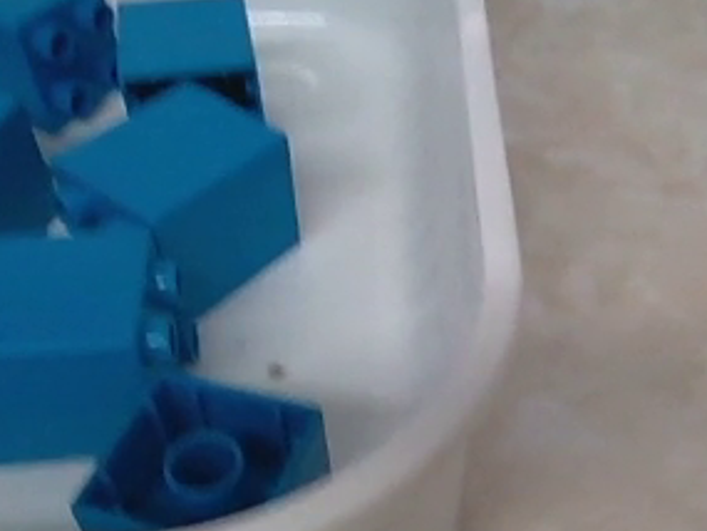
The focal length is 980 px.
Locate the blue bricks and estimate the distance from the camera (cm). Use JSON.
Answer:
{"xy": [85, 271], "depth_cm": 19.0}

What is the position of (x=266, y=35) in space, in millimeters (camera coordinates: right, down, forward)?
(-24, -67, 310)

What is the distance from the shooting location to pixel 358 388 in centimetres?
20.4

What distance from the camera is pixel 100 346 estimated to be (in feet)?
0.580

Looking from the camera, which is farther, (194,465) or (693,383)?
(693,383)

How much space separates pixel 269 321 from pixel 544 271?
2.61 inches

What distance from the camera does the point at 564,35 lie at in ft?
1.048

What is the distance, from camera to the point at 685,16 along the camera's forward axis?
1.070 ft

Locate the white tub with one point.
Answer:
(467,271)

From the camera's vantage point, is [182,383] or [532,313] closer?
[182,383]

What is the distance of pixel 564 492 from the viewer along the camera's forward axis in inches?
7.29

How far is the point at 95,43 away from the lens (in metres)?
0.281

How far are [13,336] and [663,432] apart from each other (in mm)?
125

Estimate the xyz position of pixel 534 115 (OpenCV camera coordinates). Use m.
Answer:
(0.053, -0.043, 0.286)

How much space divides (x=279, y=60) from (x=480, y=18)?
0.127 m

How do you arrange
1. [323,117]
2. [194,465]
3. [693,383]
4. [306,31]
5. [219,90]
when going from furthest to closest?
[306,31], [323,117], [219,90], [693,383], [194,465]

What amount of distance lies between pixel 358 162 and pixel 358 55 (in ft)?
0.158

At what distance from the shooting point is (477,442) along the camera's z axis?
19.6cm

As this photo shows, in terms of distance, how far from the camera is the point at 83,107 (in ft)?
0.930
